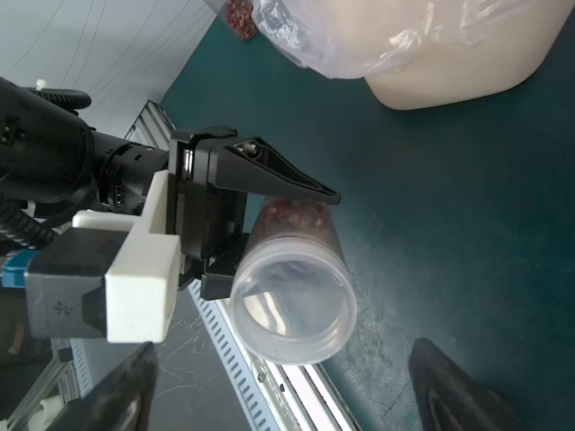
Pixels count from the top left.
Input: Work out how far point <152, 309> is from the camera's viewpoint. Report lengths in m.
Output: It's 0.093 m away.
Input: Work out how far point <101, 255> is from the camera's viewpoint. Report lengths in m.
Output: It's 0.096 m away.
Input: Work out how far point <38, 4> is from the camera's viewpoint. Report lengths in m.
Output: It's 0.437 m away.
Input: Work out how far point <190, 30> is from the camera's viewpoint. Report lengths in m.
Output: It's 0.597 m away.
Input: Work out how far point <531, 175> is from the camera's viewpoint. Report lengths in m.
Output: It's 0.299 m away.
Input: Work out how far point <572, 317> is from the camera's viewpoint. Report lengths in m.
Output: It's 0.270 m away.
